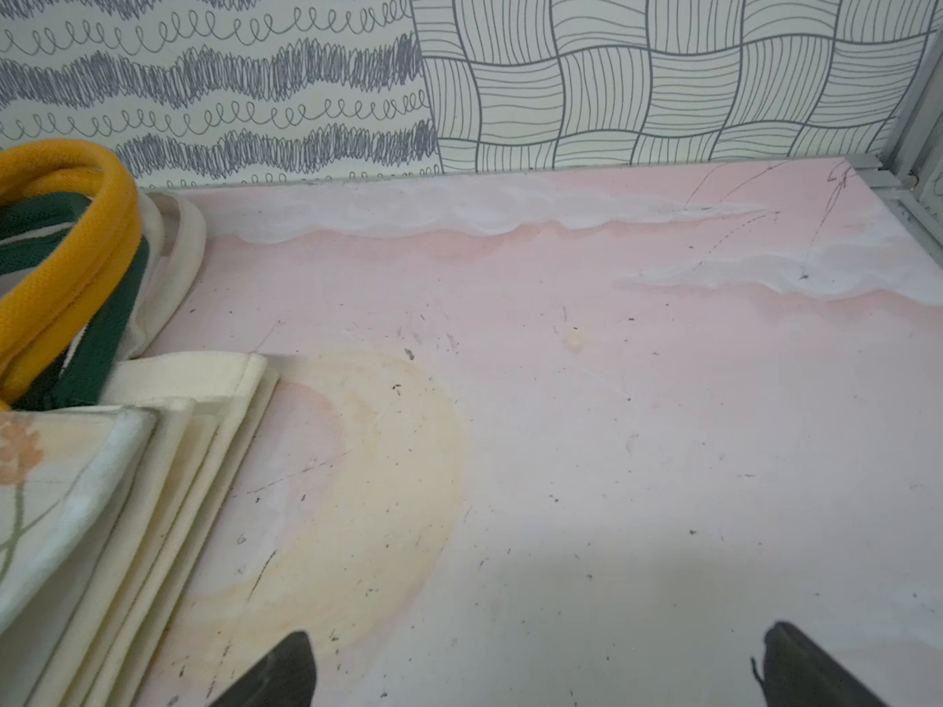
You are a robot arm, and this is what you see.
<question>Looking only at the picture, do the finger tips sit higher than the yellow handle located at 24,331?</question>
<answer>no</answer>
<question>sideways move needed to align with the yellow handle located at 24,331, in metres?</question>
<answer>0.223 metres left</answer>
